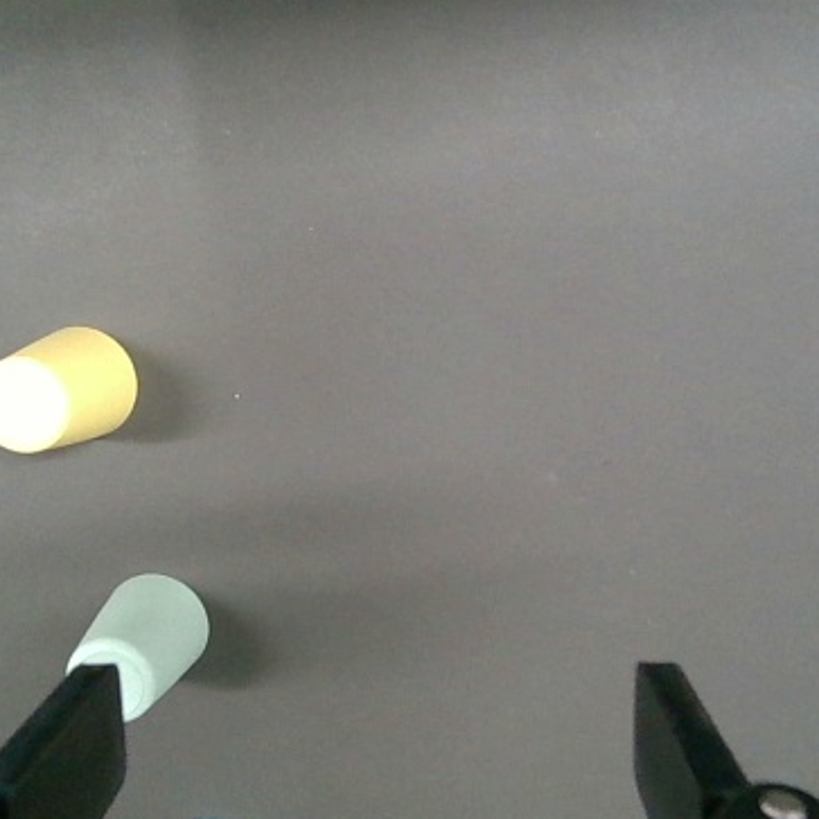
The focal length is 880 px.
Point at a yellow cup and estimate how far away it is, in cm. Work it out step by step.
Position in the image: (64, 389)
Edges: (35, 342), (76, 443)
Size in the image = sqrt((76 - 35)**2 + (443 - 342)**2) = 109 px
True size ~ 6.5 cm
Distance from the camera = focal length * true size / size in the image = 880 * 6.5 / 109 = 52.5 cm
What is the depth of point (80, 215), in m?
0.57
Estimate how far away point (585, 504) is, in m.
0.59
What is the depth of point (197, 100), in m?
0.55
